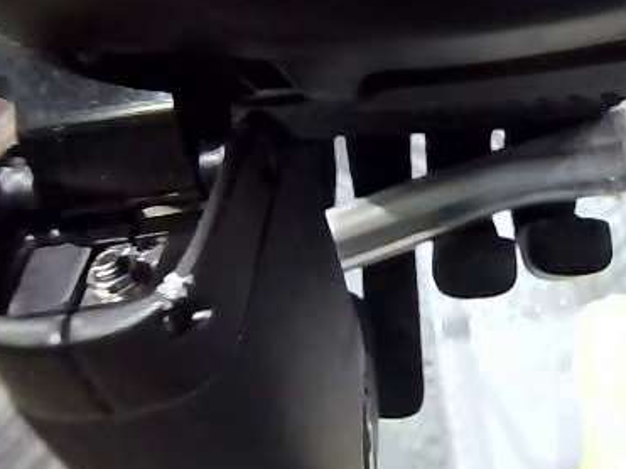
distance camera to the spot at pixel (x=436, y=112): 70 mm.
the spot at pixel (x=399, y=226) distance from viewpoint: 103 mm.
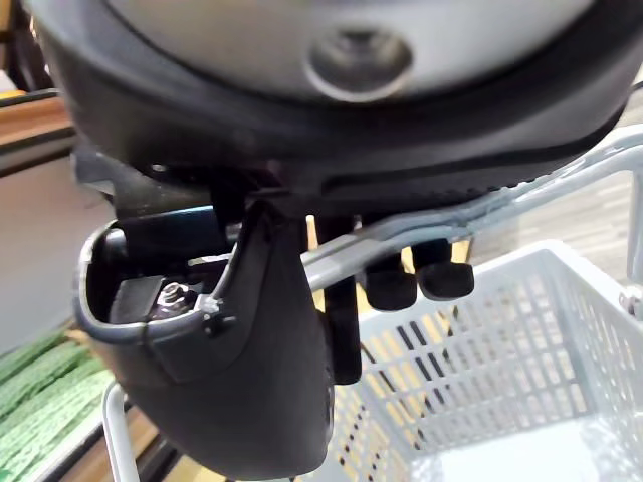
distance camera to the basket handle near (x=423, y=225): 104 mm.
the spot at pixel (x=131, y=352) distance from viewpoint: 48 mm.
